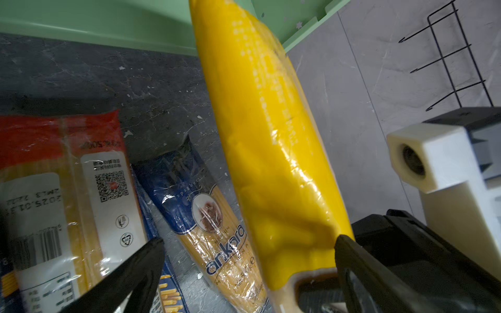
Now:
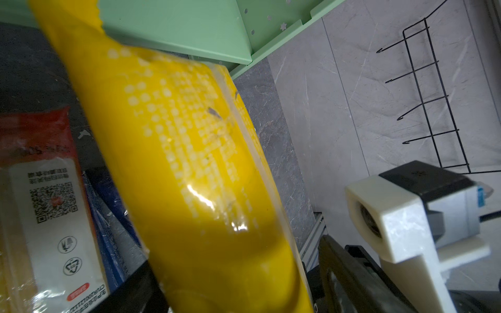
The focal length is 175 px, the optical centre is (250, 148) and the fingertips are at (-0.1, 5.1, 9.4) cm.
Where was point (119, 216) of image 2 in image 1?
[158, 204]
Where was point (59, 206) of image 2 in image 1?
[115, 190]
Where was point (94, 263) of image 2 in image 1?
[141, 239]
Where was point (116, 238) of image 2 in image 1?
[156, 223]
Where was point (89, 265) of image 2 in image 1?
[138, 240]
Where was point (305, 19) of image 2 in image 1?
[320, 15]
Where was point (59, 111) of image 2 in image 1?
[112, 113]
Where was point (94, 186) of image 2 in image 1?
[138, 177]
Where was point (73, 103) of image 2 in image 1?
[120, 108]
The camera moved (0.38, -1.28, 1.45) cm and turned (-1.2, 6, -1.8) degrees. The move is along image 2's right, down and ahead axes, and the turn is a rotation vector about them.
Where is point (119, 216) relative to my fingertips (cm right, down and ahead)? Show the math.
Same point in image 1: (158, 204)
Lens distortion: small
With the camera's turn undone = (158, 204) rotated by (1.2, -6, 1.8) degrees = (132, 200)
Disparity in y = 200 - 216 = -16 px
Pixels from centre = 200 - 148 = 52 px
Depth = (focal length * move down - pixels from centre * move ahead) / disparity = (175 * (-1.28) - 52 * 1.45) / (-16) = (-224 - 75.4) / (-16) = -299.4 / (-16) = 18.7 cm
Right of the camera ~ -13.9 cm
Down from the camera ~ 6.8 cm
Offset = (right, down, depth) - fingertips = (-13.9, 6.8, 18.7) - (-0.1, 5.1, 9.4) = (-13.8, 1.7, 9.3) cm
Between the fingers? no
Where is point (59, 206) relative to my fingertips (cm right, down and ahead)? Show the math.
Same point in image 1: (115, 190)
Lens distortion: small
With the camera's turn undone = (115, 190) rotated by (1.2, -6, 1.8) degrees = (82, 185)
Disparity in x = 82 - 59 = 23 px
Pixels from centre = 82 - 250 = -168 px
Depth = (focal length * move right - pixels from centre * move ahead) / disparity = (175 * 0.38 - (-168) * 1.45) / 23 = (66.5 - (-243.6)) / 23 = 310.1 / 23 = 13.5 cm
Right of the camera ~ -14.7 cm
Down from the camera ~ 4.2 cm
Offset = (right, down, depth) - fingertips = (-14.7, 4.2, 13.5) - (-0.1, 5.1, 9.4) = (-14.6, -0.9, 4.1) cm
Between the fingers? no
